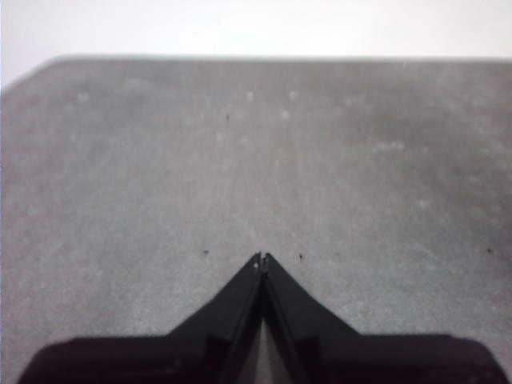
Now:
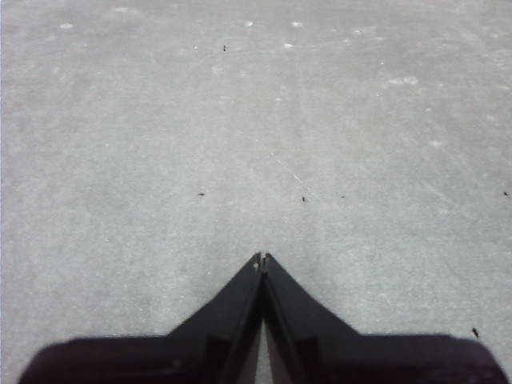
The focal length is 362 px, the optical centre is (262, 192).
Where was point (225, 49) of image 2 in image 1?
[228, 117]
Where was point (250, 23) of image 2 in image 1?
[251, 93]
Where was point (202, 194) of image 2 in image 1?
[207, 252]
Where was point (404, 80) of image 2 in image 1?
[392, 144]
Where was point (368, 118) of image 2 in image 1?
[359, 179]
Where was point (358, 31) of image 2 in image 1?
[348, 100]
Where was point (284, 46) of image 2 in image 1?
[282, 114]
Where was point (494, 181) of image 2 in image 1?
[478, 238]
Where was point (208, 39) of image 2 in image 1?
[213, 108]
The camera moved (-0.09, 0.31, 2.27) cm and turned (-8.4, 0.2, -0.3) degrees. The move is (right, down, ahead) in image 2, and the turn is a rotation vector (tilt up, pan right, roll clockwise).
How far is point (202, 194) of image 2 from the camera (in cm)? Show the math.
Same point in image 1: (207, 252)
Lens distortion: small
Corrected for the turn = (207, 252) rotated by (8.4, -0.2, 0.3) degrees = (206, 198)
Shift in x = 206 - 202 = 4 px, too small to triangulate
Depth ≈ 25.8 cm
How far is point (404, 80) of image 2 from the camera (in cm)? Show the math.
Same point in image 1: (392, 144)
Lens distortion: small
Corrected for the turn = (392, 144) rotated by (8.4, -0.2, 0.3) degrees = (395, 89)
Shift in x = 395 - 404 = -9 px, too small to triangulate
Depth ≈ 38.1 cm
